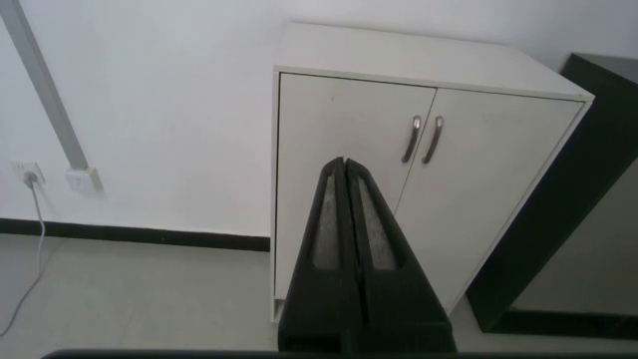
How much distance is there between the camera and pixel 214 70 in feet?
2.470

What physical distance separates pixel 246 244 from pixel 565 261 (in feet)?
2.938

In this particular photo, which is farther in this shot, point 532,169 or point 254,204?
point 254,204

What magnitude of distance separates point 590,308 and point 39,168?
1.642m

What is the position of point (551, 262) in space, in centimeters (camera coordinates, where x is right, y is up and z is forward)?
(54.4, -18.5, 74.9)

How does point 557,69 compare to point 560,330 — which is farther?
point 560,330

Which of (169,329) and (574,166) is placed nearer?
(574,166)

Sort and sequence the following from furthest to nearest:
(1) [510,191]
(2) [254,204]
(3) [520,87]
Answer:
(2) [254,204] > (1) [510,191] > (3) [520,87]

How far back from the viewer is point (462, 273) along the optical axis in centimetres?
78.9

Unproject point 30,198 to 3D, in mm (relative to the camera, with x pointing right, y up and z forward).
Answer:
(-878, -49, 994)

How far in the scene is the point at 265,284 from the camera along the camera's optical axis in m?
1.045

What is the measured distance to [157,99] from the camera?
796mm

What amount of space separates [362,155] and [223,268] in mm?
710

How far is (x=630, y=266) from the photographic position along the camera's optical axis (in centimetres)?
80.6

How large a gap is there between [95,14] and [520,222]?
1.101 meters

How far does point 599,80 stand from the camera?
647 millimetres

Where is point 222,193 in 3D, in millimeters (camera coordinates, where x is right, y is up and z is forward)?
(-283, -33, 981)

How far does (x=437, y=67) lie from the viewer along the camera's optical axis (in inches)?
21.19

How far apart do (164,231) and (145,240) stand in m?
0.090

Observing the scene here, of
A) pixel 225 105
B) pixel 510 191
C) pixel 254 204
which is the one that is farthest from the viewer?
pixel 254 204

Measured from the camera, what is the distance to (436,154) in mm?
573

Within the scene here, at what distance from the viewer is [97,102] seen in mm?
799

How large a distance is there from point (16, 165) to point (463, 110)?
1.154m
